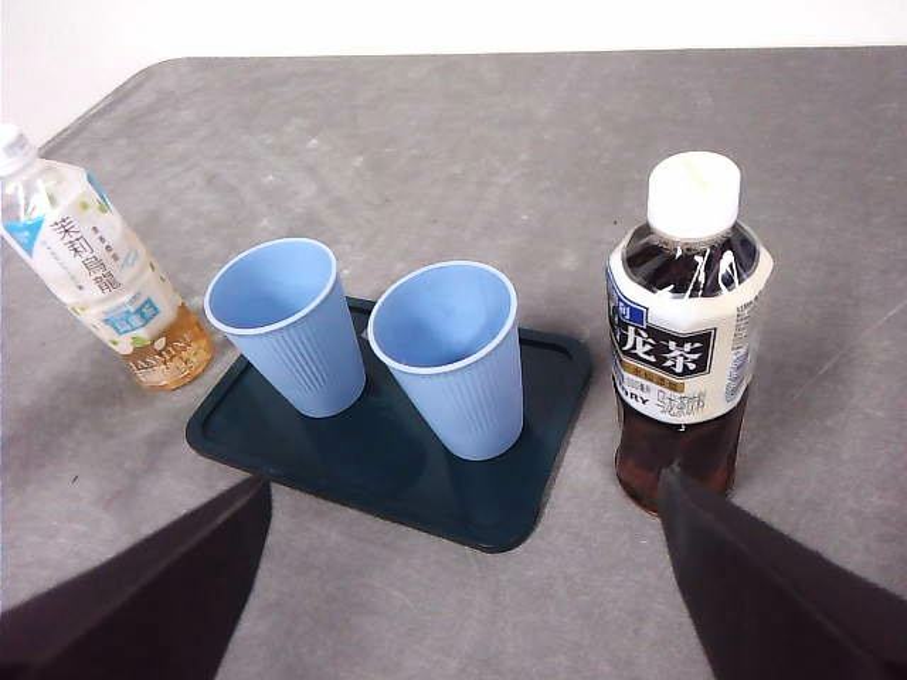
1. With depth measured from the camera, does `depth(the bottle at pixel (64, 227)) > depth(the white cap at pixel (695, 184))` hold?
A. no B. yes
B
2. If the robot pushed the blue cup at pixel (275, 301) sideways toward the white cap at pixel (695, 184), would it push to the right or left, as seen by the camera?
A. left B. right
B
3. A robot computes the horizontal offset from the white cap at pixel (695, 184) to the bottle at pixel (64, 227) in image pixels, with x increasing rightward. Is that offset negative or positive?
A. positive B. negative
B
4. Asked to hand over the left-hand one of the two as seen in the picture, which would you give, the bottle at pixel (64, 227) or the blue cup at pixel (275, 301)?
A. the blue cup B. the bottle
B
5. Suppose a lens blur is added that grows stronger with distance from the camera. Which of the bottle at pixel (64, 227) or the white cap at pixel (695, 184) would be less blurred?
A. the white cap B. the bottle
A
